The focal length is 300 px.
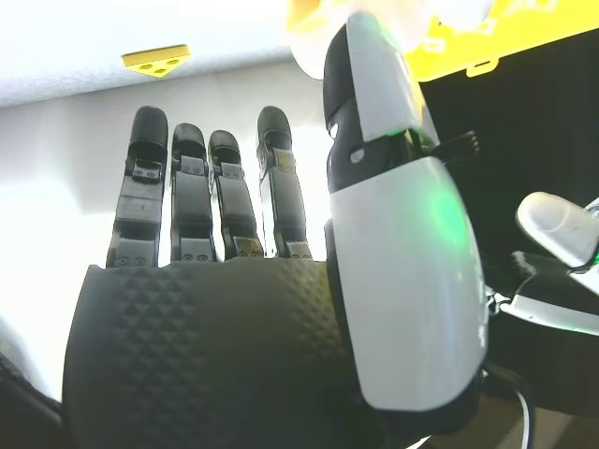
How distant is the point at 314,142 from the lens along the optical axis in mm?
401

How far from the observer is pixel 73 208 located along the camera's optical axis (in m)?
0.295

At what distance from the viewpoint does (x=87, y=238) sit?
0.305m

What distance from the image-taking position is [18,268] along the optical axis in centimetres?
27.7

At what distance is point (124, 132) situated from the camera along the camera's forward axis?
310 mm

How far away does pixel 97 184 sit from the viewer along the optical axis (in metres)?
0.303

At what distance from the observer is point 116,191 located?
313mm

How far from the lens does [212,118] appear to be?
34.8 centimetres

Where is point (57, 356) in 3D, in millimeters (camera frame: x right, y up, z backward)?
(-262, -125, -306)

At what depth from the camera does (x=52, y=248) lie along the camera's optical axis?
0.291 meters

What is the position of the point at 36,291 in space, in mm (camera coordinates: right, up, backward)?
(-268, -51, -289)
